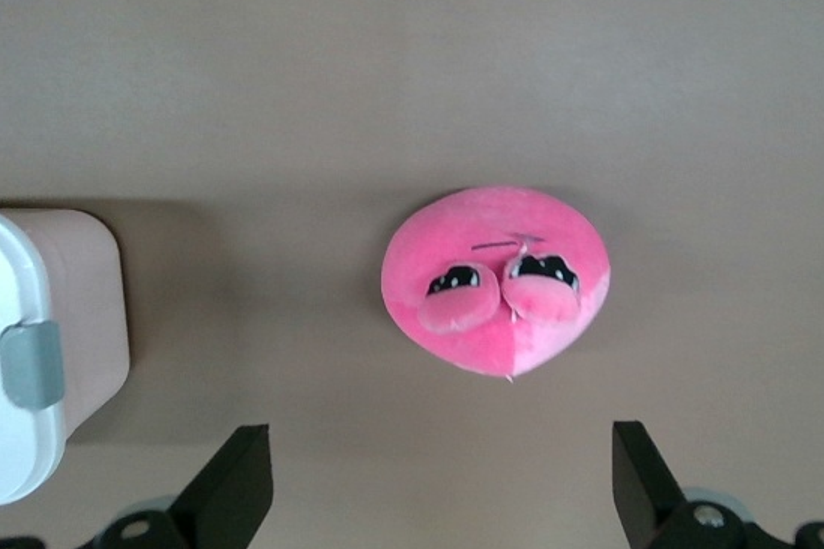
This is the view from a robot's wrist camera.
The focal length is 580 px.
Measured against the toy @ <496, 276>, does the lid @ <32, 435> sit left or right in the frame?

Left

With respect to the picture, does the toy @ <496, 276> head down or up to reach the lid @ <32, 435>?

Down

